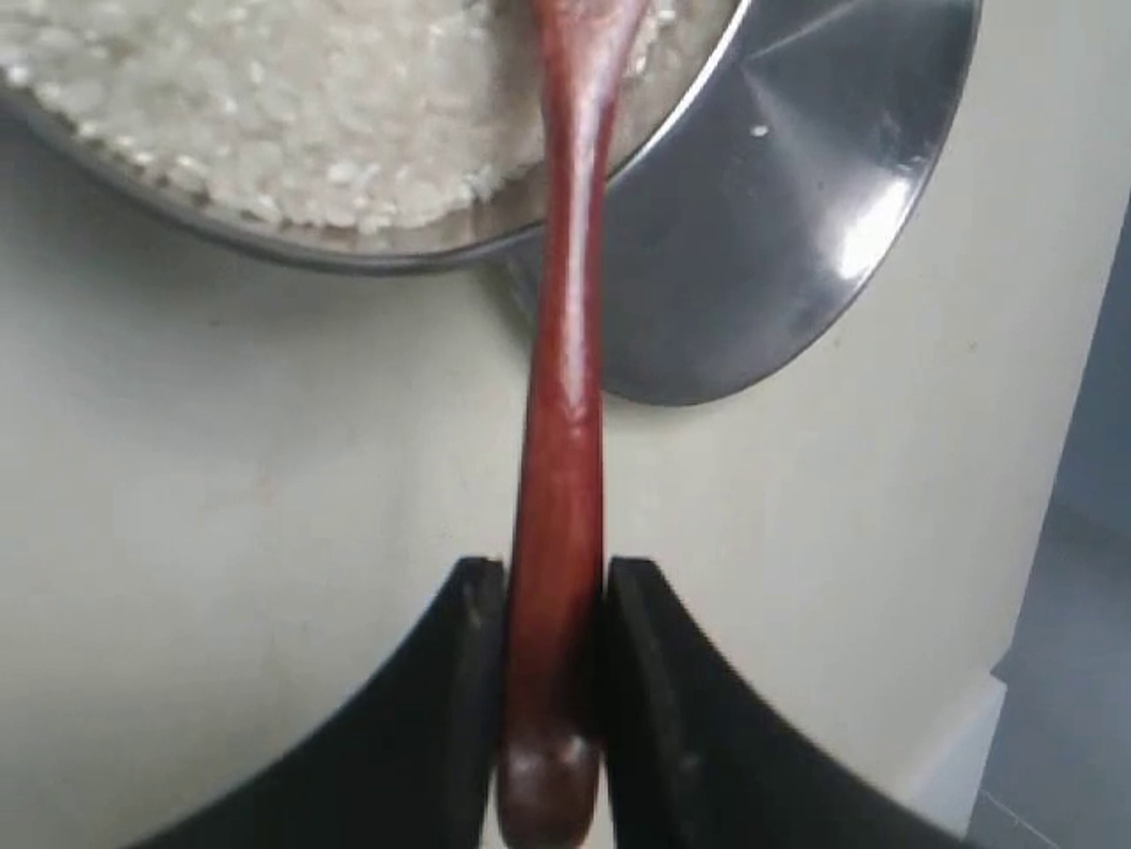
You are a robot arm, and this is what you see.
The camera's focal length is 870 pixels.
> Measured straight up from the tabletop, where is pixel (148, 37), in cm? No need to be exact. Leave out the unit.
6
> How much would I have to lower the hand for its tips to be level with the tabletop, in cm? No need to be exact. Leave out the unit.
10
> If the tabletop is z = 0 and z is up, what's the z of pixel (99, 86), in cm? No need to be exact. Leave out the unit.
6
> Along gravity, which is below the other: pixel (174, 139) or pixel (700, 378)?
pixel (700, 378)
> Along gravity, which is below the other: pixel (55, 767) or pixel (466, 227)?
pixel (55, 767)
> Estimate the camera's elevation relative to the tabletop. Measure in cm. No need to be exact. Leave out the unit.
17
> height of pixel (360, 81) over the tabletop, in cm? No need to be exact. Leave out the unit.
6
